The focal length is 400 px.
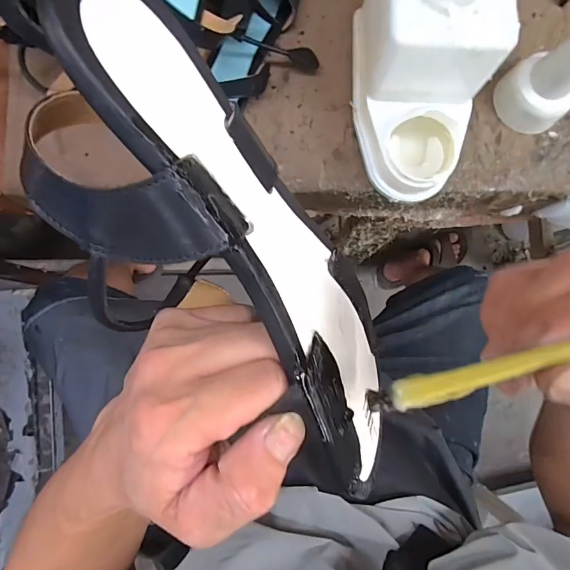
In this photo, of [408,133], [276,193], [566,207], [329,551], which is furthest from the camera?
[566,207]

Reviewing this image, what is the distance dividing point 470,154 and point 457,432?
13.57 inches

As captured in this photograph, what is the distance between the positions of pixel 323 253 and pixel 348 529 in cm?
24.6

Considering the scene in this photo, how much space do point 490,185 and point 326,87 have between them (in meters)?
0.20

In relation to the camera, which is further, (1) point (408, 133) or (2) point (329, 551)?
(1) point (408, 133)

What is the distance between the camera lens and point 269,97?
1.334ft

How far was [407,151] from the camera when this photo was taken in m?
0.38

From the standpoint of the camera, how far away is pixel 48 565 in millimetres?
253

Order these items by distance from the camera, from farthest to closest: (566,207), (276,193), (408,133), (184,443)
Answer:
(566,207), (408,133), (276,193), (184,443)

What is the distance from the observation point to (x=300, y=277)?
161 millimetres

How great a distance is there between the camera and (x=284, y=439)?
5.79 inches

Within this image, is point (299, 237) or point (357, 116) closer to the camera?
point (299, 237)

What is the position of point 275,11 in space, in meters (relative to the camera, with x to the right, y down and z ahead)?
(-0.009, -0.281, 0.407)

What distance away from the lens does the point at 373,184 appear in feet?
1.31

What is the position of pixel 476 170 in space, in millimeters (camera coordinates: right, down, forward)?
(197, -118, 403)

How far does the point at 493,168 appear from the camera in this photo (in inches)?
15.97

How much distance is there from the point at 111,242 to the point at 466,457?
0.55 meters

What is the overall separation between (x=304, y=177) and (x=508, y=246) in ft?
2.97

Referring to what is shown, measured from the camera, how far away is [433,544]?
29.5 cm

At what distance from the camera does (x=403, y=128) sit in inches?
15.23

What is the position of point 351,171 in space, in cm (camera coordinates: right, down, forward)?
(6.9, -11.6, 40.5)

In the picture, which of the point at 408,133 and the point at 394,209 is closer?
the point at 408,133

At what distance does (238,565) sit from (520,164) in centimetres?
44.2
